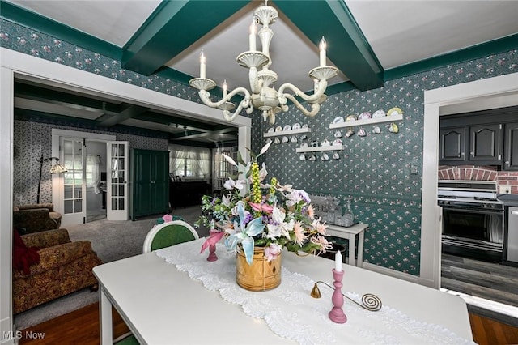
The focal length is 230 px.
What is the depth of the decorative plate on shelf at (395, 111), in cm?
256.3
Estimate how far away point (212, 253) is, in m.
1.426
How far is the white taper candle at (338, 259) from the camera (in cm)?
89.0
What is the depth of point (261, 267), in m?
1.055
